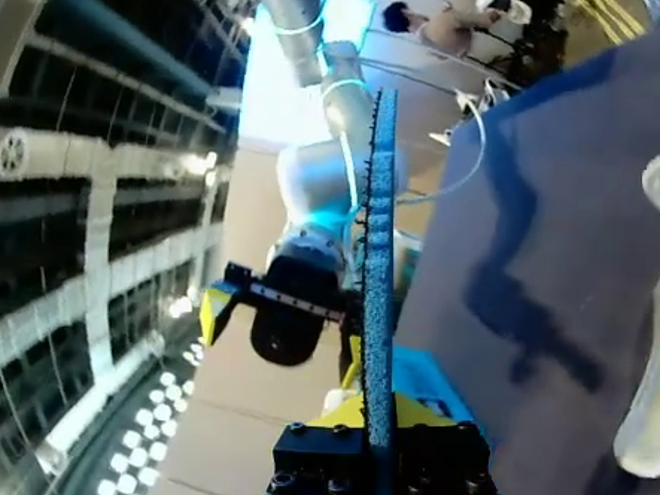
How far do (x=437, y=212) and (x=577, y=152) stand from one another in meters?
0.581

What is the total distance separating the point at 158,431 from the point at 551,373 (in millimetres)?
6266

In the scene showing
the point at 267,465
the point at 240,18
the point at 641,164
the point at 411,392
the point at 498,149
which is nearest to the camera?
the point at 641,164

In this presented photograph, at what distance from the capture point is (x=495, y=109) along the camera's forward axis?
655 mm

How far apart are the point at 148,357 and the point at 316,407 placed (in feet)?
16.604

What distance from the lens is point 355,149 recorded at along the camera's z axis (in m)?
0.405

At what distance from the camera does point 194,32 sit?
4349mm

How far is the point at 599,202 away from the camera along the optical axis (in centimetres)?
28.5

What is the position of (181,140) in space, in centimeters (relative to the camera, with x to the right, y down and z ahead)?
(-299.4, -210.8, 549.8)

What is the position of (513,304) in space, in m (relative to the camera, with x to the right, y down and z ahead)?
(0.287, 0.088, 0.431)

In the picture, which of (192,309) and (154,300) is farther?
(192,309)

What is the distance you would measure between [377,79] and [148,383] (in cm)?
651.5

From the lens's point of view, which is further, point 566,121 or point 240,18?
point 240,18

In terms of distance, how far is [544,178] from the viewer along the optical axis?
0.419m

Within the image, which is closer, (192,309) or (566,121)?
(566,121)

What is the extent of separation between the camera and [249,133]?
2.019m

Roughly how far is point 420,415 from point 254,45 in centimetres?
201.3

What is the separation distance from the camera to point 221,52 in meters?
5.259

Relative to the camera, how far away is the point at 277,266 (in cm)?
28.1

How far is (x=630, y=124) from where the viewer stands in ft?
0.761

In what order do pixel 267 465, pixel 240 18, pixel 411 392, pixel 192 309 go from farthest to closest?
pixel 192 309 → pixel 240 18 → pixel 267 465 → pixel 411 392

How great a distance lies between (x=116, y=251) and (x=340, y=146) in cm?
556.1

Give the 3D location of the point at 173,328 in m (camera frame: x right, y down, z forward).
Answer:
(-3.741, 1.790, 6.599)
